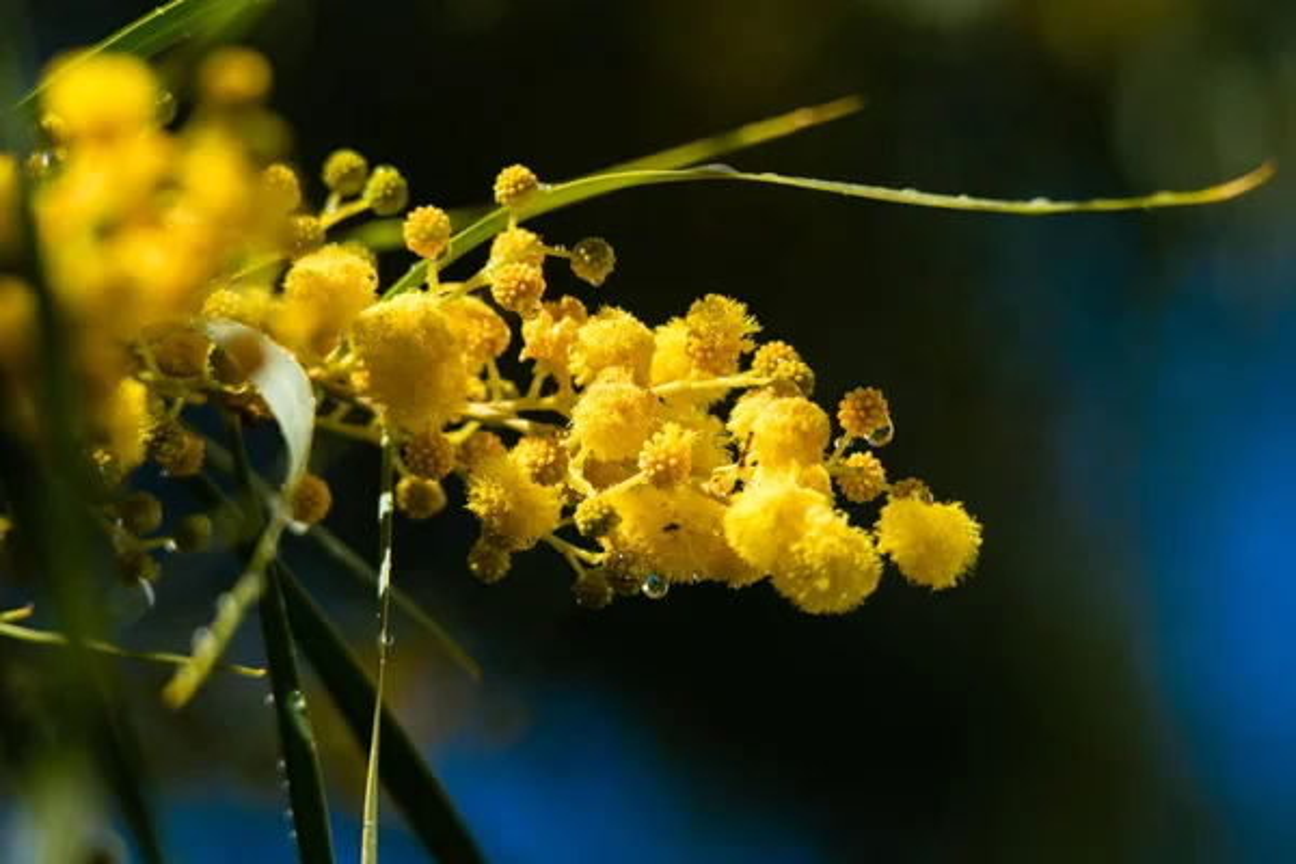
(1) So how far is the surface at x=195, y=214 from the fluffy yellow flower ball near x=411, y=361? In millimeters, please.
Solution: 22 mm
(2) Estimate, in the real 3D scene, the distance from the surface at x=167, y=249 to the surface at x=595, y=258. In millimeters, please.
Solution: 44 mm
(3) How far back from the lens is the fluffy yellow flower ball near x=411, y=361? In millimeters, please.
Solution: 179 mm
